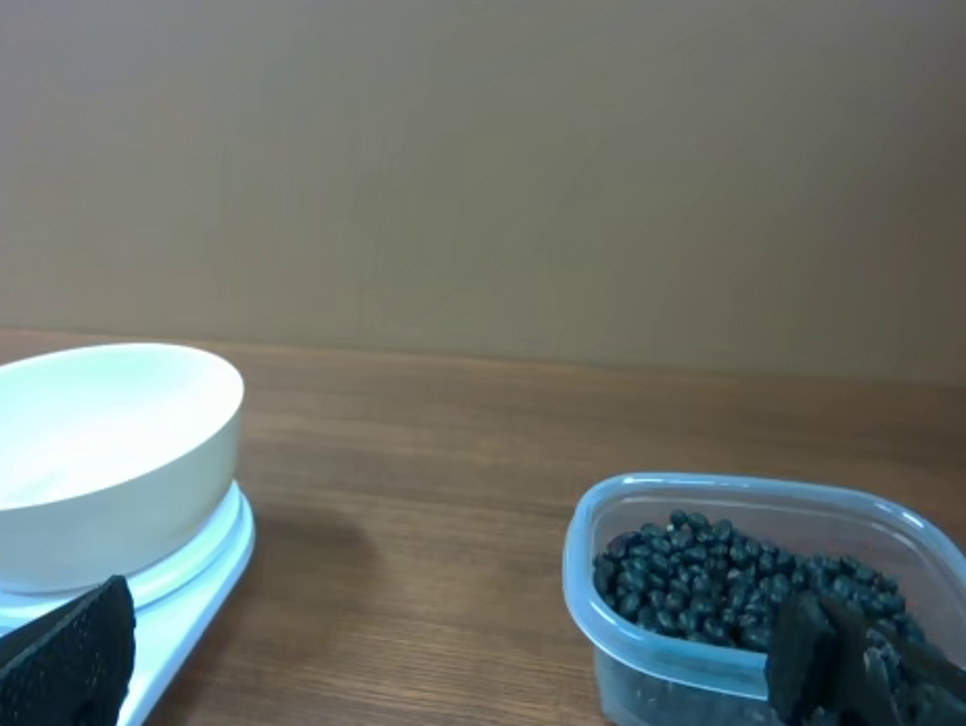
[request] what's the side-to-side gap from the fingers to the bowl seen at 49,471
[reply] 241 mm left
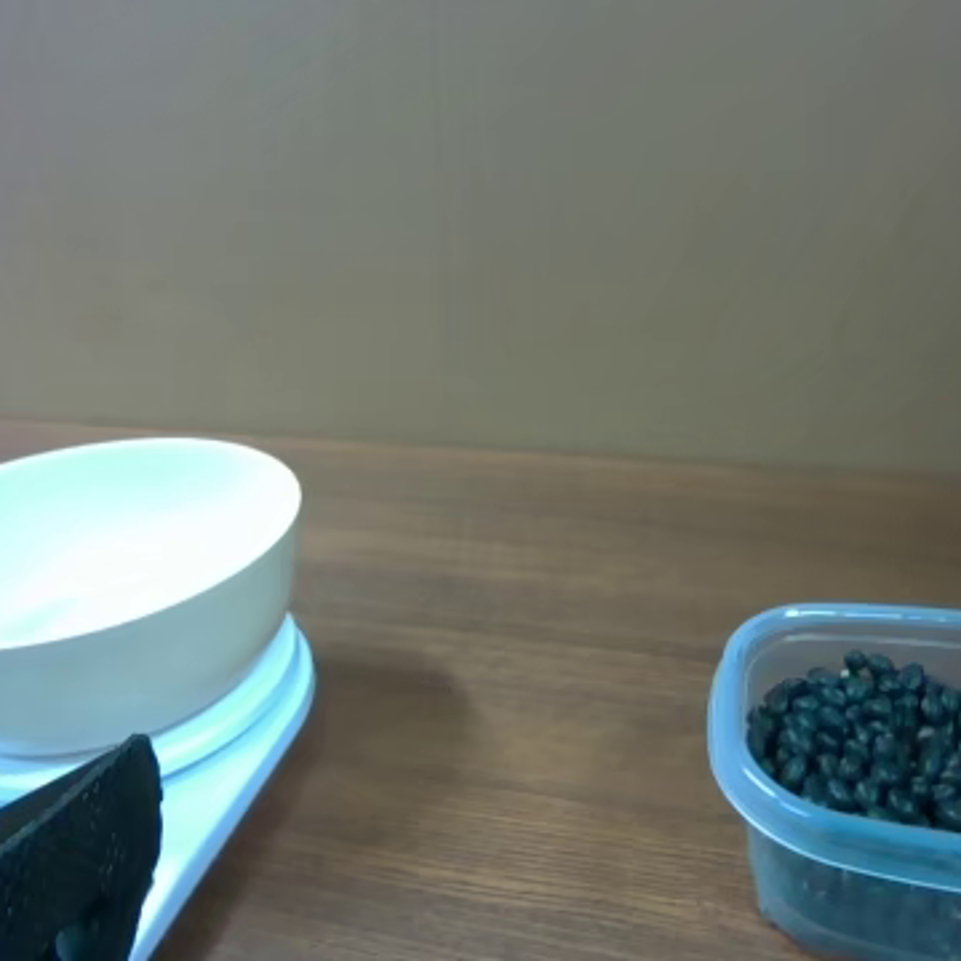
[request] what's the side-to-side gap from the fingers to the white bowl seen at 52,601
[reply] 240 mm left
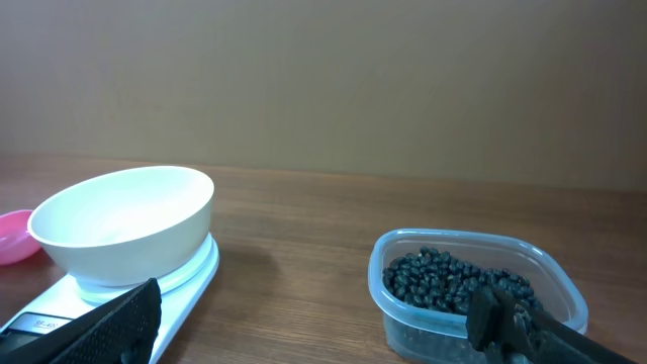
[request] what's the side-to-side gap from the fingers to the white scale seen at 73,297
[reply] 242 mm left
